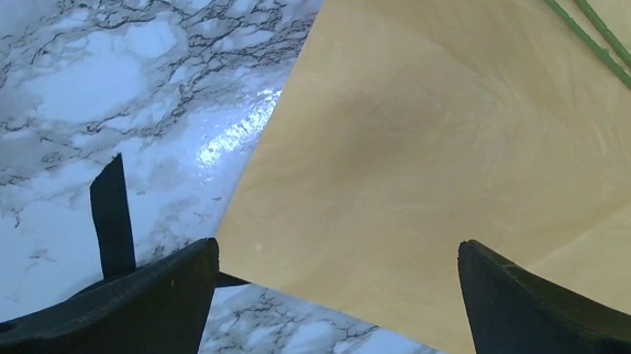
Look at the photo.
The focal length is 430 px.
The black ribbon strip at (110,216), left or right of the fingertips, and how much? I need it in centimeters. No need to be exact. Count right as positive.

-17

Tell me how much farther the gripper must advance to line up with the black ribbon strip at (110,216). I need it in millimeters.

104

